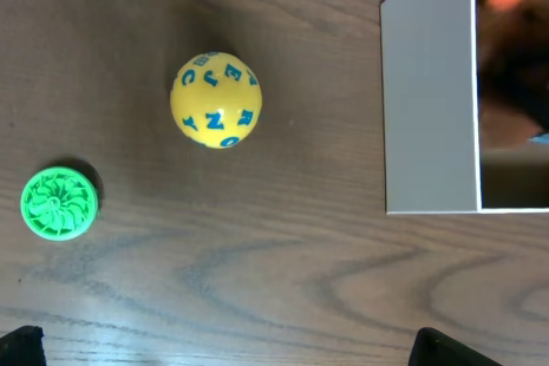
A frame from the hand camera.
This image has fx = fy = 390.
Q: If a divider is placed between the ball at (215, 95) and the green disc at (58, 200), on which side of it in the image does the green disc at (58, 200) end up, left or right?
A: Left.
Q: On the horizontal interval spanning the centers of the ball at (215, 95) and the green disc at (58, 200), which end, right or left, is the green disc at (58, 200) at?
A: Left.
